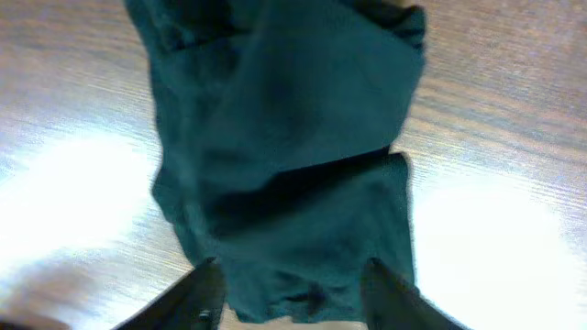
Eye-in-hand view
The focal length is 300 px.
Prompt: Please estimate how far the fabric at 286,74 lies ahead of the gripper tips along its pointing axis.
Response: ~4.6 in

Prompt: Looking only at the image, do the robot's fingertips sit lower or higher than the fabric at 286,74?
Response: lower

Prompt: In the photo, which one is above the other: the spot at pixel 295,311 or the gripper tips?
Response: the gripper tips

